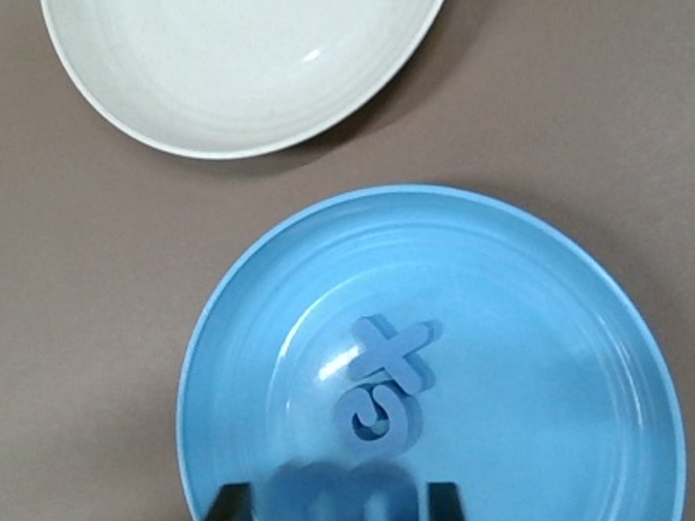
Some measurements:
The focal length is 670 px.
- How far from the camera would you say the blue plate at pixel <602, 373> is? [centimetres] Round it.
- Around 24 cm.
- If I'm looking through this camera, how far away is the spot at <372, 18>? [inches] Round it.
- Around 11 in.
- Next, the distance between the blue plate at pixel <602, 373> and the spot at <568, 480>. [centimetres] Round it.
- Around 4 cm.
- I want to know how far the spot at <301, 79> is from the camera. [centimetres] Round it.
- Around 29 cm.
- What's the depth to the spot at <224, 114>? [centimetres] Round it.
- Around 31 cm.
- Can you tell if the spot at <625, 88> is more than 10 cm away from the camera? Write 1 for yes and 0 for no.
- 1
